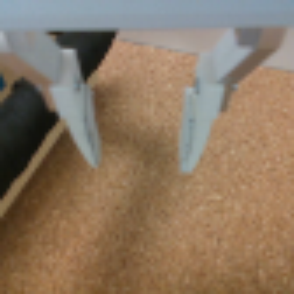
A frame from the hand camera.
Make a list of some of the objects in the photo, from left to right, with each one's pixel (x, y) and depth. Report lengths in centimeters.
black cylindrical object: [26, 120], 19.5 cm
black cylindrical object: [89, 47], 23.5 cm

